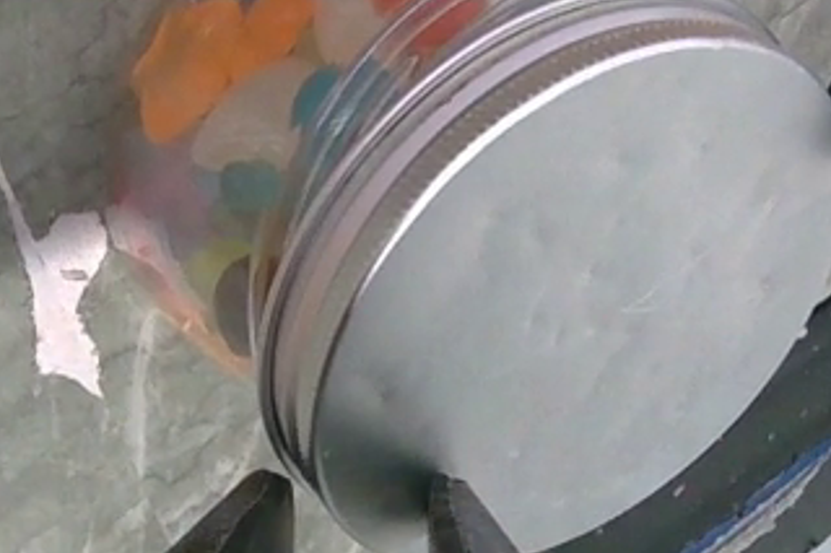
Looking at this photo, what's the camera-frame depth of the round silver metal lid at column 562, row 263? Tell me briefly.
Depth: 13.1 centimeters.

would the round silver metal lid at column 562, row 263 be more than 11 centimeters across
no

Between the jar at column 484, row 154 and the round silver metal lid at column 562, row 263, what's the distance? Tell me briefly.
roughly 2.1 centimeters

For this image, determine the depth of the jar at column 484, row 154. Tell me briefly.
Maybe 11.6 centimeters.

